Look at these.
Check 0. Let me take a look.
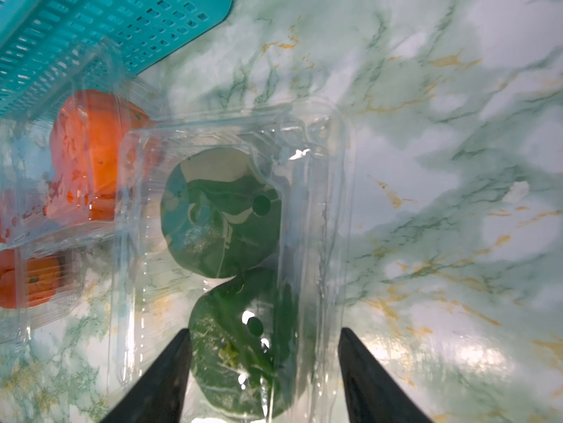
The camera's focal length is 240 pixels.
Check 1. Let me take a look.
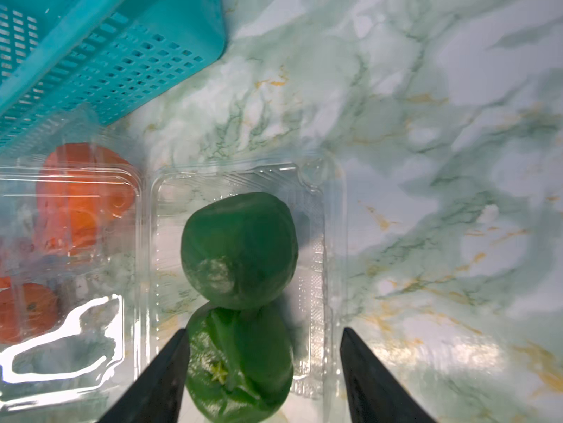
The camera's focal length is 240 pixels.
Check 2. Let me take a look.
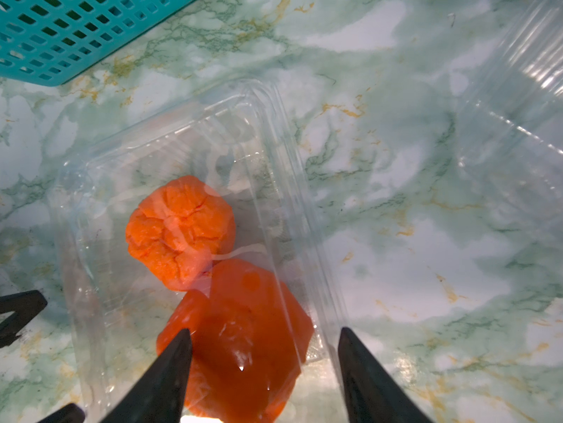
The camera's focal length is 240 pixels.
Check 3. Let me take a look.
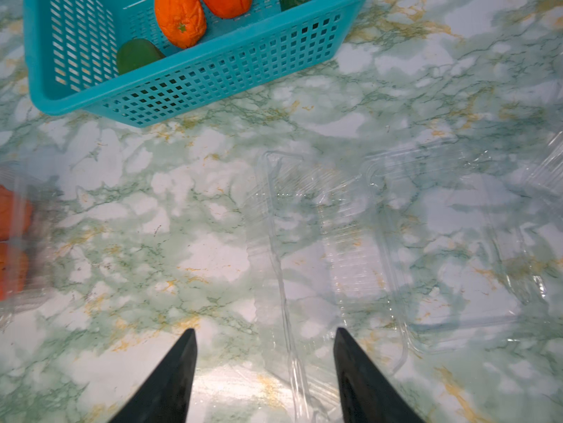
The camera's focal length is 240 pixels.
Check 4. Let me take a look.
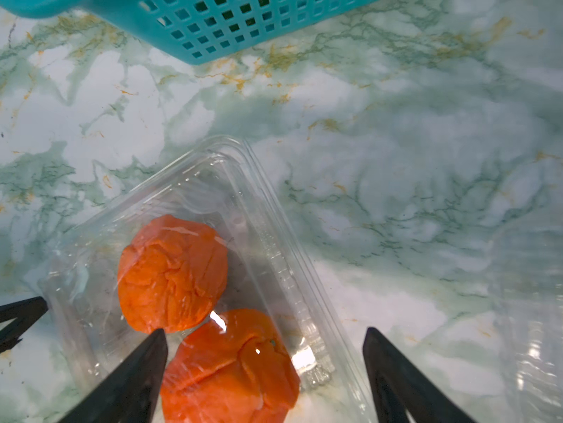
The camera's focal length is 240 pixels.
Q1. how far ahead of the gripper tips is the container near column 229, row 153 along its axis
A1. Approximately 11.9 centimetres.

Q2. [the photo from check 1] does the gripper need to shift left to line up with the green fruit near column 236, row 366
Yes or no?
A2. Yes.

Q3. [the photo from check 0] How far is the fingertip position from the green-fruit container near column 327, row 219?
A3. Approximately 8.6 centimetres.

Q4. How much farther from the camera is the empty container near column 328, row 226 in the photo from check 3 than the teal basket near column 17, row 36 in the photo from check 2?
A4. 10.7 centimetres.

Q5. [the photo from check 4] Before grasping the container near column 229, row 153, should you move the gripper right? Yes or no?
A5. No.

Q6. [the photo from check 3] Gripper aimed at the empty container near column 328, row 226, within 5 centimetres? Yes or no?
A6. No.

